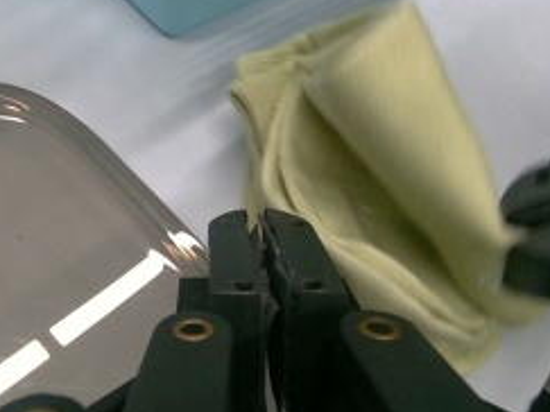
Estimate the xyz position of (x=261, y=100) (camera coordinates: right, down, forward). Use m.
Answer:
(-0.004, -0.027, 0.127)

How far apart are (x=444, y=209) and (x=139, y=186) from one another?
0.08m

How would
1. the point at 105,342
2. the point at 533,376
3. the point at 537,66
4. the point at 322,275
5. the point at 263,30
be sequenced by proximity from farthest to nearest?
the point at 537,66 → the point at 263,30 → the point at 533,376 → the point at 105,342 → the point at 322,275

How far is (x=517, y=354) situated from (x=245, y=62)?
4.39 inches

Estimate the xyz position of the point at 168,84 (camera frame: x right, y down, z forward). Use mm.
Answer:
(-34, -38, 153)

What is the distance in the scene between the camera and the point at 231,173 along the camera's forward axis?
145 mm

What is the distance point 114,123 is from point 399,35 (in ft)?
0.27

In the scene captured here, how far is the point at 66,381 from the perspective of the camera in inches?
3.98

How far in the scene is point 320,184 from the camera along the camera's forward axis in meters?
0.12

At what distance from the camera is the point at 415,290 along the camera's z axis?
10.8cm

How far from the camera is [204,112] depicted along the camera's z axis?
0.15 metres

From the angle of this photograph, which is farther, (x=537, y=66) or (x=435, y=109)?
(x=537, y=66)

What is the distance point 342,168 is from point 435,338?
0.04 m

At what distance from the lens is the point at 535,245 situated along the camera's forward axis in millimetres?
99

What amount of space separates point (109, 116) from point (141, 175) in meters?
0.02

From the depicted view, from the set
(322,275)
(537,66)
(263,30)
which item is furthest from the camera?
(537,66)

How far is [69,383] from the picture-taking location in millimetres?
101

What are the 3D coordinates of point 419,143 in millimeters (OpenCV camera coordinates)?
(31, -13, 112)

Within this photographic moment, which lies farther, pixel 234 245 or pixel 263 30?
pixel 263 30

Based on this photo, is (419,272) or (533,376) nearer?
(419,272)

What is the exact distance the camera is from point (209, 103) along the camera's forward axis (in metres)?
0.15

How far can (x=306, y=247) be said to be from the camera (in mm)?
89

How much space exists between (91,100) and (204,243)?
0.182 ft
